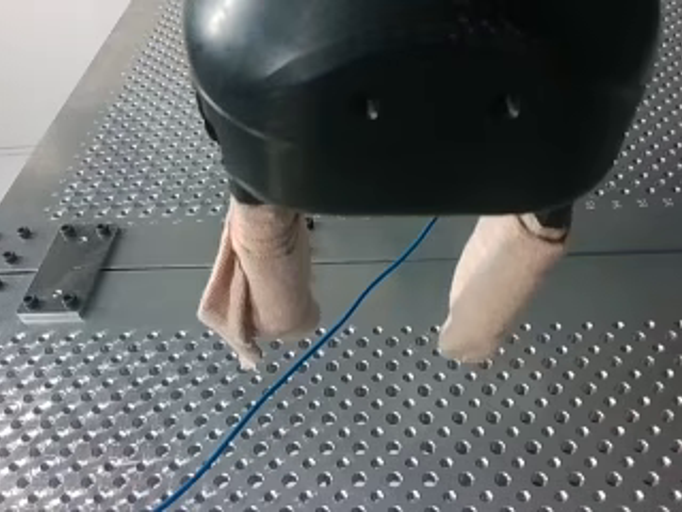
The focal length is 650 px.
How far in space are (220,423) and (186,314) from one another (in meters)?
0.101

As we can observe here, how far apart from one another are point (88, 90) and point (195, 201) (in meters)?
0.260

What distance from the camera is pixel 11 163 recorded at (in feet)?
6.305

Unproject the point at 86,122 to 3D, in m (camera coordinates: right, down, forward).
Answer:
(-0.264, -0.138, 0.683)

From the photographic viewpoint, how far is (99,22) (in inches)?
63.78

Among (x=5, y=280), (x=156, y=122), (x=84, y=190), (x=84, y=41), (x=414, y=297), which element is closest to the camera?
(x=414, y=297)

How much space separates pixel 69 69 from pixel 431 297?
5.152ft

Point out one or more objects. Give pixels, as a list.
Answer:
- thin blue cable (316, 346)

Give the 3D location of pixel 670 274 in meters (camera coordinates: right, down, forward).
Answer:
(0.233, 0.013, 0.458)

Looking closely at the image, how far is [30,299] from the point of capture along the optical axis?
48.8cm

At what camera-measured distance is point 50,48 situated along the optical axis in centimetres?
168.7

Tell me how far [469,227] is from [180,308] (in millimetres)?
231

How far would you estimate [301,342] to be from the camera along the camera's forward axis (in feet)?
1.460

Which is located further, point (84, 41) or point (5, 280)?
point (84, 41)

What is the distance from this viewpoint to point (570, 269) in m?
0.469

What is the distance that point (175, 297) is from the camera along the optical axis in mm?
486

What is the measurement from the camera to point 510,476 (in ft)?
1.179

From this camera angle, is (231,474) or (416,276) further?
(416,276)
